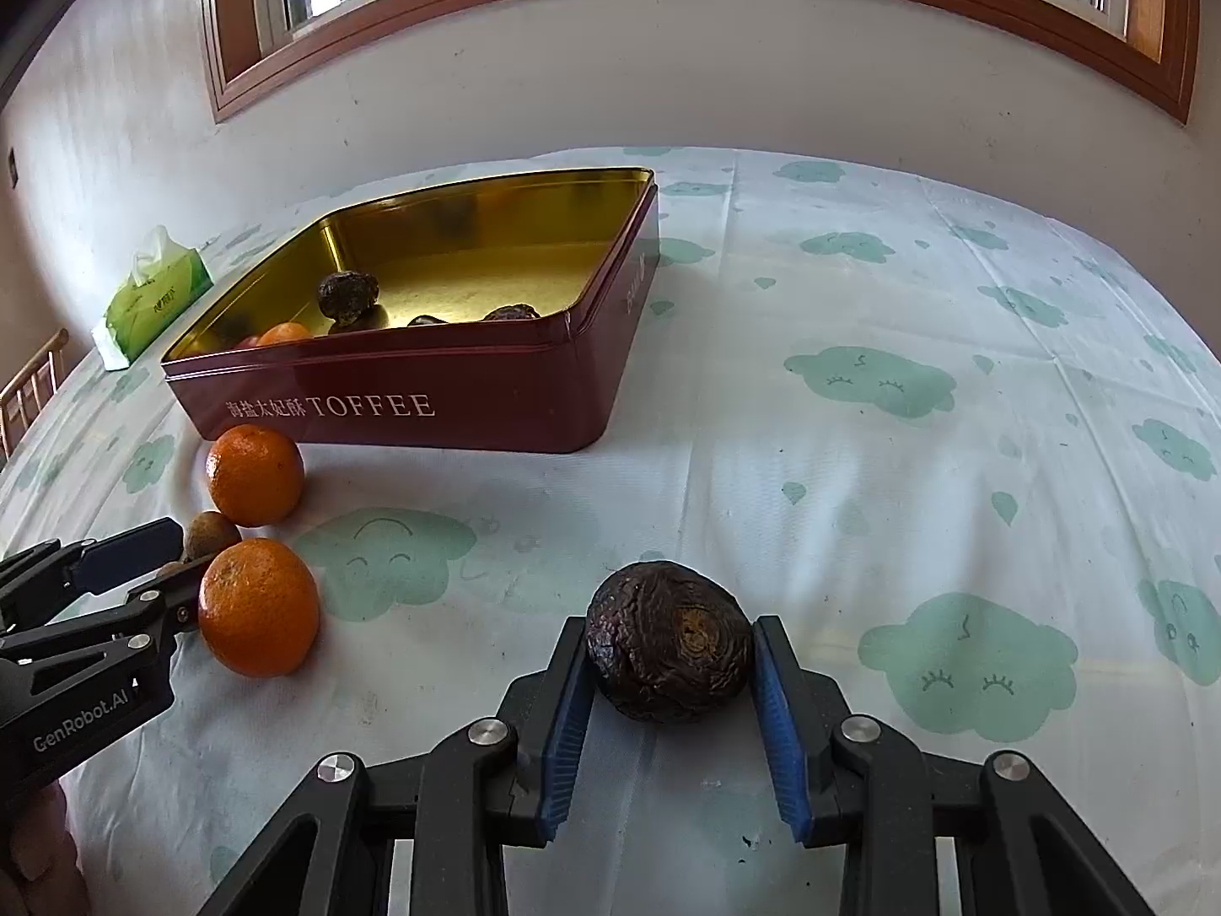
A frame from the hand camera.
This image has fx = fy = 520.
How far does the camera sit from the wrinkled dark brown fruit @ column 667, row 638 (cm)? 10.3cm.
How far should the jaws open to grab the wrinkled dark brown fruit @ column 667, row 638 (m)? 0.035m.
